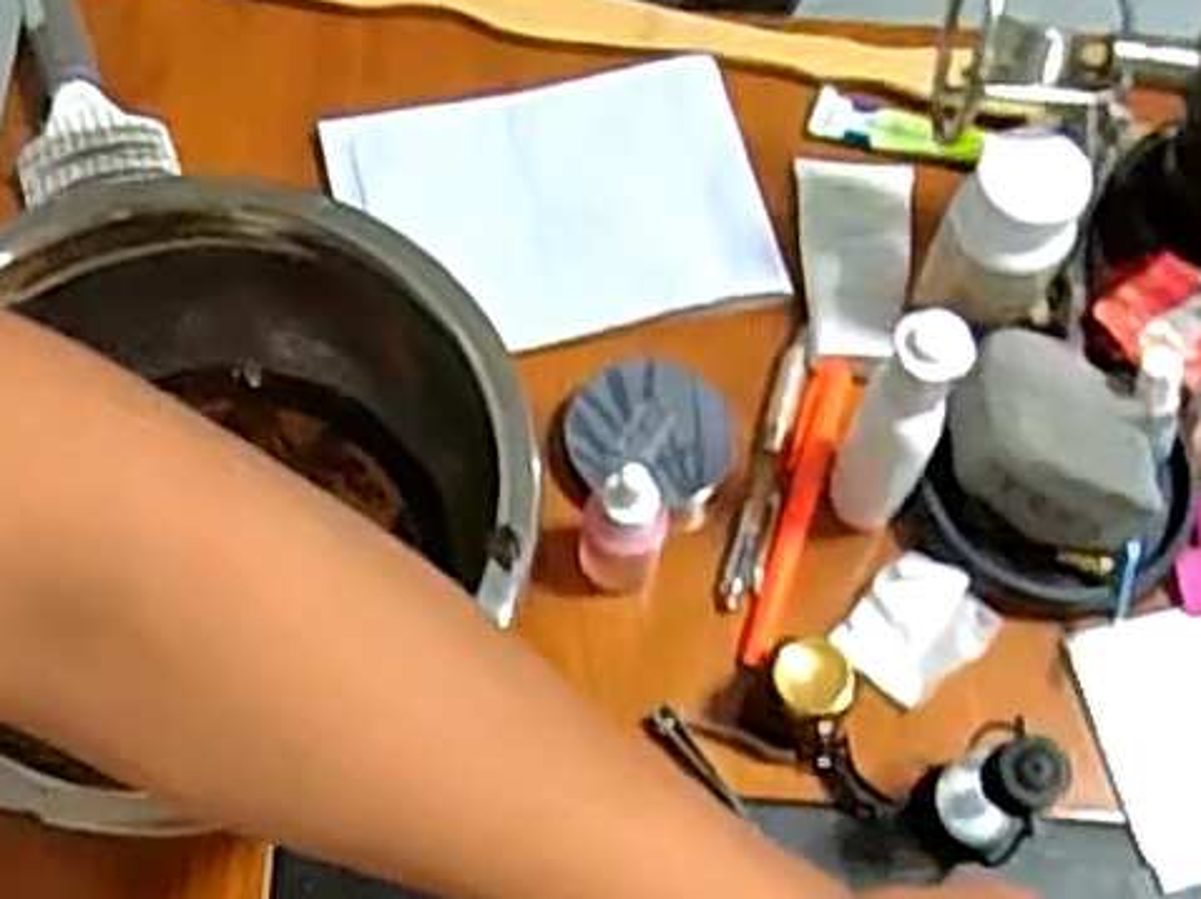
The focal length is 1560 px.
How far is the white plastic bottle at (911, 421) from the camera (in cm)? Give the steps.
Endpoints: (950, 309), (848, 531)
True size ≈ 9.6 cm
Size in the image = sqrt((950 - 848)^2 + (531 - 309)^2) = 244 px
Depth = focal length * true size / size in the image = 1560 * 9.6 / 244 = 61.4 cm
